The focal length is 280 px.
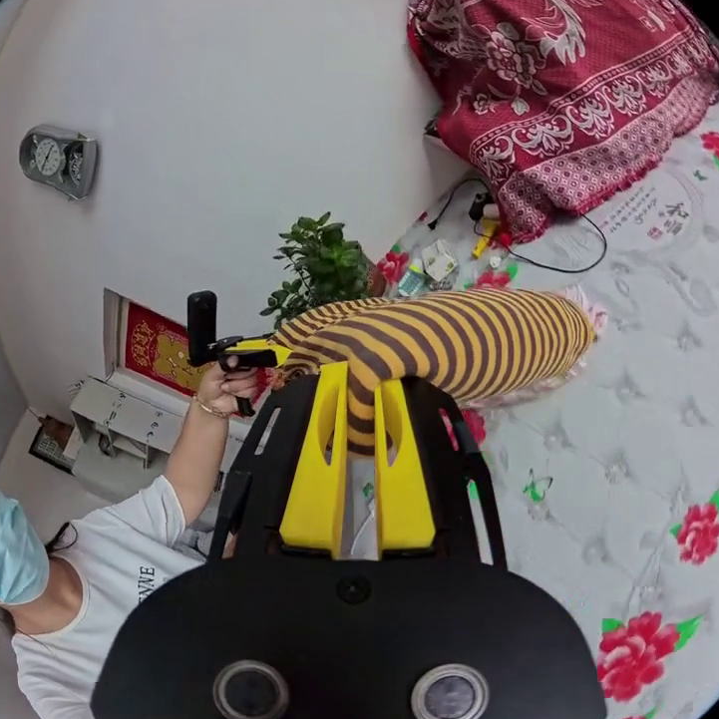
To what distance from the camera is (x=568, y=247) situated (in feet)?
1.393

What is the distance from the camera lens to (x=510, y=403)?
0.417 meters

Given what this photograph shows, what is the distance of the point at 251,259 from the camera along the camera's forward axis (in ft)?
3.126

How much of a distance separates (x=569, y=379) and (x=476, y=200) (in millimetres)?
571

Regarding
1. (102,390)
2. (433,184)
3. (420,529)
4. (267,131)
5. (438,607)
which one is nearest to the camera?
(438,607)

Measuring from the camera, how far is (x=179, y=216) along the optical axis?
796 millimetres

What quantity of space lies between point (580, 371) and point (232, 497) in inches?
17.97

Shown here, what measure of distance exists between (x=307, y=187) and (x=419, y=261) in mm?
438

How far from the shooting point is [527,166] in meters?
0.402

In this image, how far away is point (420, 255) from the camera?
81.3cm

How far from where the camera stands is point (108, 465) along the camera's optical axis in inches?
57.56

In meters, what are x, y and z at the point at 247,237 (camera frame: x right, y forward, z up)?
(-0.392, 0.894, 0.437)

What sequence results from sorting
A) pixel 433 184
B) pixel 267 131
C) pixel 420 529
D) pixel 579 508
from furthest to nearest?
pixel 433 184
pixel 267 131
pixel 579 508
pixel 420 529

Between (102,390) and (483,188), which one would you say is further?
(102,390)

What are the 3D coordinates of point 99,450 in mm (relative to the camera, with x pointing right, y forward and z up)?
(-1957, 1456, -658)

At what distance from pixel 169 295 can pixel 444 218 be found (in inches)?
43.56

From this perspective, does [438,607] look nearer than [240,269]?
Yes

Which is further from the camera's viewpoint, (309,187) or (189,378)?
(189,378)

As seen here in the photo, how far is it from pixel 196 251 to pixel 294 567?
1134 mm

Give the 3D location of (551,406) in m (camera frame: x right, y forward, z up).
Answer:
(0.290, 0.358, -0.066)

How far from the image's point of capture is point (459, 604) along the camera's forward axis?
0.038m

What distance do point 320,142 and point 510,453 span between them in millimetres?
931

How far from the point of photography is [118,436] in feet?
4.586
